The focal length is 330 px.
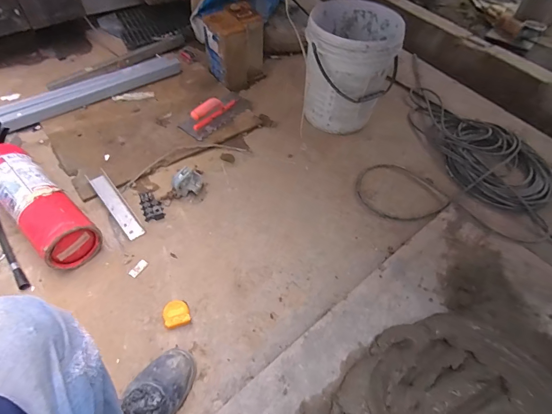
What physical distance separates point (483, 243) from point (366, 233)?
324 millimetres

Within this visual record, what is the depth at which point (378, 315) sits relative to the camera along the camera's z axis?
79.9 cm

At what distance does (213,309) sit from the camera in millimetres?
808

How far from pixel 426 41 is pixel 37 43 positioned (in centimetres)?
182.7

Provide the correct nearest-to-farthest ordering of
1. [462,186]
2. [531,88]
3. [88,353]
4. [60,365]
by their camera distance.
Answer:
[60,365], [88,353], [462,186], [531,88]

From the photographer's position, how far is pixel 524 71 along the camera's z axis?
143.7 centimetres

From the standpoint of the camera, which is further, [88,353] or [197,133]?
[197,133]

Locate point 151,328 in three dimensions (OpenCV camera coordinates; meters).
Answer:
(-0.289, 0.281, 0.771)

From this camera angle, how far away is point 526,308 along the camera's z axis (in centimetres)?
81.4

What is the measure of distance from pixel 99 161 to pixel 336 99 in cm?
79.3

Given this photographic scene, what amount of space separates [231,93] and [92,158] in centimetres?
54.0

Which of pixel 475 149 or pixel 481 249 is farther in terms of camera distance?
pixel 475 149

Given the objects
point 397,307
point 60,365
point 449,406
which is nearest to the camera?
point 60,365

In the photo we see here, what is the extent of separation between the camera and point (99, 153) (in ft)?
3.540

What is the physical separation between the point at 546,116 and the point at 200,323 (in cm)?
158.2

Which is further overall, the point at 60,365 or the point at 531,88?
the point at 531,88

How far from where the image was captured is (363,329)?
784 millimetres

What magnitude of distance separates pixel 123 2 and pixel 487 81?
1.750 m

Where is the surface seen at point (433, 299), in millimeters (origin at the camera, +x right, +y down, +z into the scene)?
(391, 230, 824)

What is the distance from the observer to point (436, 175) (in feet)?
3.595

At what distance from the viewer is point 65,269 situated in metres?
0.828

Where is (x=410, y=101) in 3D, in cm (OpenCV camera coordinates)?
(53.3, -41.7, 131.3)

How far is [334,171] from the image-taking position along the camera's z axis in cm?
108.5
